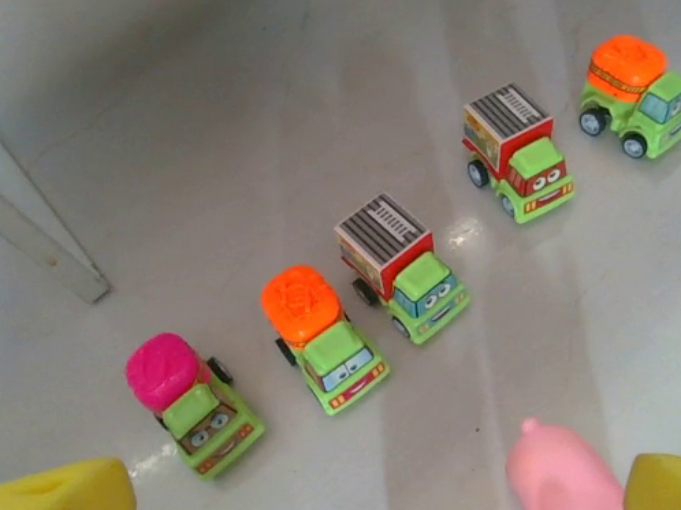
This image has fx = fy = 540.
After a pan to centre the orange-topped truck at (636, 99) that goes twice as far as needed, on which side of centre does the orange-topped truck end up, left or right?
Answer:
left
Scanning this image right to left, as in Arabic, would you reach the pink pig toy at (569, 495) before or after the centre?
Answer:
before
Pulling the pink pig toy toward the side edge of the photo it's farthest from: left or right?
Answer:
left
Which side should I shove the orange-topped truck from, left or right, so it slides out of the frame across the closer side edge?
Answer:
left
